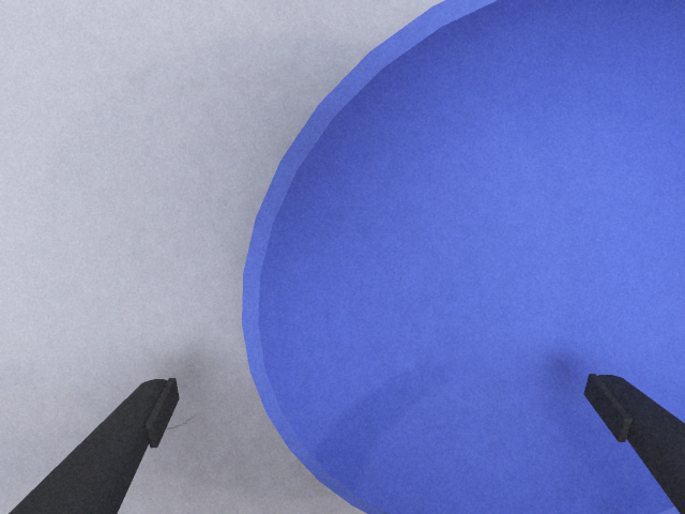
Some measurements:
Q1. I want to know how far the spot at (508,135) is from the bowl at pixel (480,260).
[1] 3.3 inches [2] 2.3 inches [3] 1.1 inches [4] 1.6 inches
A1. [3] 1.1 inches

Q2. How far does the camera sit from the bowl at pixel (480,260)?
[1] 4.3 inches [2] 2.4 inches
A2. [1] 4.3 inches

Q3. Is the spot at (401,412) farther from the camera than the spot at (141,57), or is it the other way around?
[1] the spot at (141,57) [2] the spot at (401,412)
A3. [2] the spot at (401,412)

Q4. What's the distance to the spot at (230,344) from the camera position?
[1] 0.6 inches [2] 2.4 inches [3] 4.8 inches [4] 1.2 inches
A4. [3] 4.8 inches

